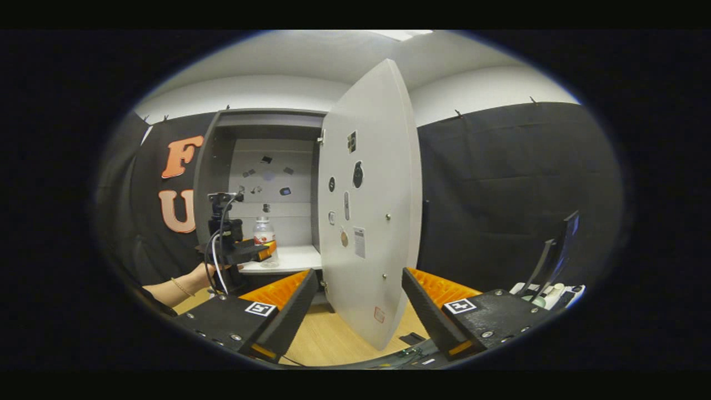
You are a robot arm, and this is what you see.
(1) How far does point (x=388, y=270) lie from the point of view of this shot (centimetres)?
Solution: 21.6 cm.
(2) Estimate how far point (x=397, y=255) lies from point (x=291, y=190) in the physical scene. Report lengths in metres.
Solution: 0.750 m.
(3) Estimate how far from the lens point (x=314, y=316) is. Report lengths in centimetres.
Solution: 59.6 cm.
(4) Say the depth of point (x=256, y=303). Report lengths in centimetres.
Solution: 7.3 cm.
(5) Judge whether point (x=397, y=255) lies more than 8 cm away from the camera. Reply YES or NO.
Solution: YES.
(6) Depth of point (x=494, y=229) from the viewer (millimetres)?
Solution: 767 mm.
